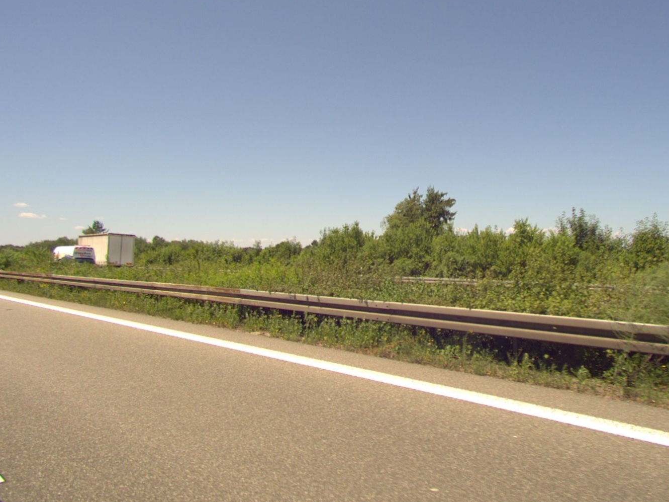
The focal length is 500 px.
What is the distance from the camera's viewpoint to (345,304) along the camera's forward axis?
8142 mm

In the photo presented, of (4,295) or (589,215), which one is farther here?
(589,215)

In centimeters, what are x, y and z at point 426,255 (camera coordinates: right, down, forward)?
(709, 31, 3768)

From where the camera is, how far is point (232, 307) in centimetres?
1161

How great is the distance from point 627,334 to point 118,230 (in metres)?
50.0

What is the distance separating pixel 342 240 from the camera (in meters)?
43.0

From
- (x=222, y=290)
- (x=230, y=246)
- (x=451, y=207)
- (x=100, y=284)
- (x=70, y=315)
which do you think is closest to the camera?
(x=222, y=290)

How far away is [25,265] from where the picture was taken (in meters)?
25.8

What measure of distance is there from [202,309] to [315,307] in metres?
3.65

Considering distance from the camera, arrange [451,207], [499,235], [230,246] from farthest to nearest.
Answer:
[230,246] > [451,207] > [499,235]

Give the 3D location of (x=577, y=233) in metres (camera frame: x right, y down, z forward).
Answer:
(15.89, -1.09, 31.50)

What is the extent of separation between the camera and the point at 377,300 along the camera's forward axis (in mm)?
7710

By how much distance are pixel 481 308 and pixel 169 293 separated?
27.7ft

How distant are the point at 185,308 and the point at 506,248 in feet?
83.8

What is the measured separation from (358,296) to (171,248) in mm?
70553

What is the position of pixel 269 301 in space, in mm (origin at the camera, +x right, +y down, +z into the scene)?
(-1202, 928, 9630)

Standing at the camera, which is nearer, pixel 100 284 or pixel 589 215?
pixel 100 284

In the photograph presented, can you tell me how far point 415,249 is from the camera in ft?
126

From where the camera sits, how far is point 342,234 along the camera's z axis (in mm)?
43767

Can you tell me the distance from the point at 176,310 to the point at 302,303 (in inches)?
173

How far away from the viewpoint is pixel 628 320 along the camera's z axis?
16.6 ft

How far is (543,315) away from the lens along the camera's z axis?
571cm

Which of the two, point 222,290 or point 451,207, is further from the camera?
point 451,207
